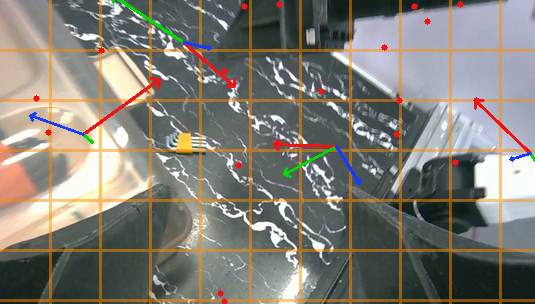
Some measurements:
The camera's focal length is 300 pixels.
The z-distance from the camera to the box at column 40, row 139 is 20 centimetres.
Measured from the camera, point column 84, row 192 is 19 centimetres away.
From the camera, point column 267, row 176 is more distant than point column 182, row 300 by 11 centimetres.
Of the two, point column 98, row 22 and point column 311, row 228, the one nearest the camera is point column 311, row 228.
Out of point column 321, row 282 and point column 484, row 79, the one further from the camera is point column 484, row 79.
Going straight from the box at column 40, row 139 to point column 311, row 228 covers 34 centimetres.
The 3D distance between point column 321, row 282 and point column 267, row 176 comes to 16 centimetres.
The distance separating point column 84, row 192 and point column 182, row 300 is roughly 22 centimetres.
